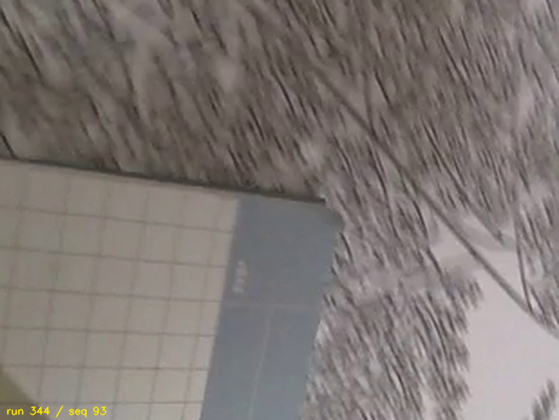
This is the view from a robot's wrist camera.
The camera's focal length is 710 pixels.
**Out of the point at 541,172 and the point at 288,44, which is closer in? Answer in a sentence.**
Comparing how far the point at 541,172 and the point at 288,44 are from the camera, the nearer is the point at 288,44.

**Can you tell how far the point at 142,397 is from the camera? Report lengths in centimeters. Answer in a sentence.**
In camera coordinates, the point at 142,397 has a depth of 10.9 centimetres.

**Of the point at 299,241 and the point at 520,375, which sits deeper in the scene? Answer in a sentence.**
Of the point at 299,241 and the point at 520,375, the more remote from the camera is the point at 520,375.

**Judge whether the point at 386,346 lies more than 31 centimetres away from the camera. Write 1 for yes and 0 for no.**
0

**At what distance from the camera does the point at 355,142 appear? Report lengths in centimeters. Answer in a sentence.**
The point at 355,142 lies at roughly 12.0 centimetres from the camera.

